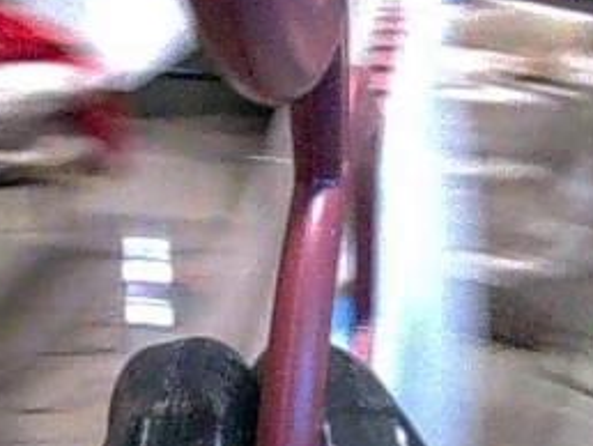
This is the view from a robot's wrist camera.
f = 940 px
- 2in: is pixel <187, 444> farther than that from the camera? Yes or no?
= Yes
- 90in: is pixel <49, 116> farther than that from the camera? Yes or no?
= No
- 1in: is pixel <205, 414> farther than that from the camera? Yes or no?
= Yes
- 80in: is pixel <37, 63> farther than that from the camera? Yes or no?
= No
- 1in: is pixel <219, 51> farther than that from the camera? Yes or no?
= Yes
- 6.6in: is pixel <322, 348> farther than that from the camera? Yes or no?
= No
